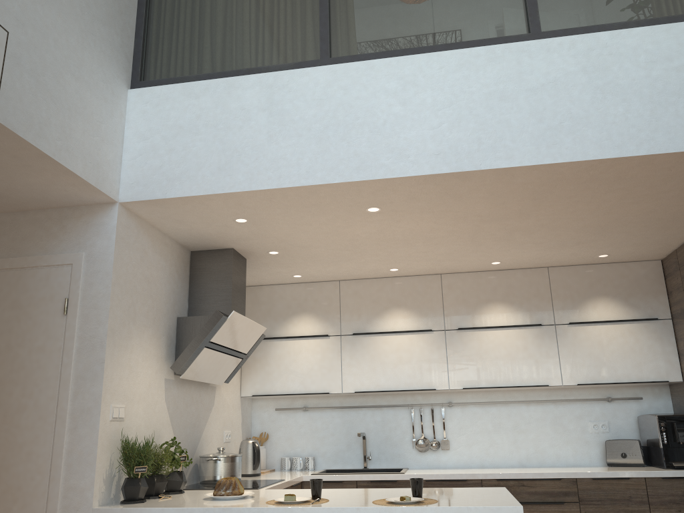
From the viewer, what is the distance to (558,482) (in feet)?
13.6

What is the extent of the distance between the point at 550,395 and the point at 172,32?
3.91m

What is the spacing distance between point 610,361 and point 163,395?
3.28 m

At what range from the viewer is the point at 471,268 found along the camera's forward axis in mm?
4792

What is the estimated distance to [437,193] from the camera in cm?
323

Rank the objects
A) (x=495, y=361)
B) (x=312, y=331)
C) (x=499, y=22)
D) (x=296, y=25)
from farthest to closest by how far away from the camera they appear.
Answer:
(x=312, y=331) > (x=495, y=361) > (x=296, y=25) > (x=499, y=22)

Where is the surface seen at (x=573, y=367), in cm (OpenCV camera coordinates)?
(179, 85, 457)

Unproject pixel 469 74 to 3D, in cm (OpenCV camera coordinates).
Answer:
(66, -95, 309)

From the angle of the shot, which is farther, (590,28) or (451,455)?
(451,455)

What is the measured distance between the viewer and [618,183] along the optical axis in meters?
3.15

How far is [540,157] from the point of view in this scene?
2905 millimetres

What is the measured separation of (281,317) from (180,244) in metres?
1.38

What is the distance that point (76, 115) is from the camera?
2.91 m

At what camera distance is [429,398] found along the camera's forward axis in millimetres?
5001

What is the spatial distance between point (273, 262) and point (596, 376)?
2613 millimetres

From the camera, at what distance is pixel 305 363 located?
4.93m

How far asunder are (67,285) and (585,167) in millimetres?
2747

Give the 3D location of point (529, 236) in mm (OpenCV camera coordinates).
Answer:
(1267, -138, 4005)

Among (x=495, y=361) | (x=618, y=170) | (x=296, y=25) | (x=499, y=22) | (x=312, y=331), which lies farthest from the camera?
(x=312, y=331)

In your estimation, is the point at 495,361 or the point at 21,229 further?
the point at 495,361

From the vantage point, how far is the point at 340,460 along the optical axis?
4.99 m

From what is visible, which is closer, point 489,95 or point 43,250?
point 489,95

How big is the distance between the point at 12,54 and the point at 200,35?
4.10 feet
